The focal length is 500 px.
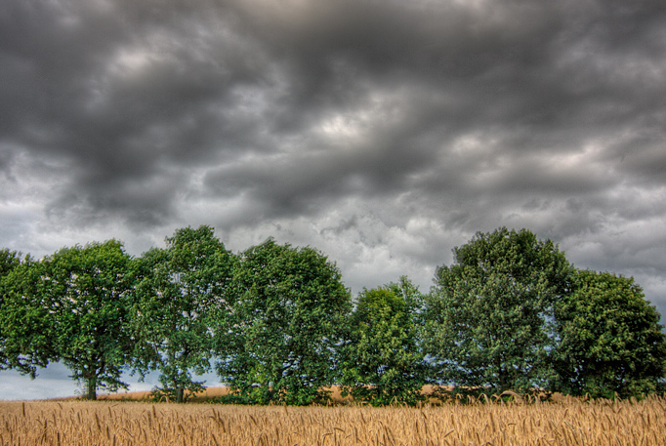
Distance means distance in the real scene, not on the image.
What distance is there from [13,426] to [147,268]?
3067 centimetres

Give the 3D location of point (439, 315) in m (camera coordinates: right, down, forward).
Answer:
(7.33, 6.55, 36.69)

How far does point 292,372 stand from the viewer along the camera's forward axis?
115 ft

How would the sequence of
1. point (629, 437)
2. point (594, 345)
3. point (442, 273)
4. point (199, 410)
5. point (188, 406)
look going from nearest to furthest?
point (629, 437), point (199, 410), point (188, 406), point (594, 345), point (442, 273)

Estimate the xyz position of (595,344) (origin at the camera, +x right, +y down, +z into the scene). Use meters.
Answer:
(15.87, 7.44, 33.13)

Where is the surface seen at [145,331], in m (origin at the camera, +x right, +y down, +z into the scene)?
(-13.36, 7.77, 34.78)

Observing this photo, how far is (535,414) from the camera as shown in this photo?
1185 centimetres

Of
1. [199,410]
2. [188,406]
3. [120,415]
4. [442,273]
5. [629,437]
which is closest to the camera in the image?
[629,437]

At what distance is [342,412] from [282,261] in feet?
70.8

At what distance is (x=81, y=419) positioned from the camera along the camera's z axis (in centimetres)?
988

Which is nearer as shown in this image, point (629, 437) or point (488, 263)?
point (629, 437)

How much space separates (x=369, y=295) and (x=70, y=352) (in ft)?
76.4

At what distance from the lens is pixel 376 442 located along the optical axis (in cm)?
772

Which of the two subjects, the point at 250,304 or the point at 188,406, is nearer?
the point at 188,406

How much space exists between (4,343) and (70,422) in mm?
34853

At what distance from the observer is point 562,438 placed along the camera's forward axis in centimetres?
822

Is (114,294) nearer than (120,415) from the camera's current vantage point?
No

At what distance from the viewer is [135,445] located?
279 inches

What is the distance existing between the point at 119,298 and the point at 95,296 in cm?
185

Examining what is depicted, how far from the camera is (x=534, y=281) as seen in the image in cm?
3574

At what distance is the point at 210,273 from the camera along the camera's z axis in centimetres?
3678

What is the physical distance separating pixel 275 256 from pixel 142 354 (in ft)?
39.8

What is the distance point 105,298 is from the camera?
123 feet
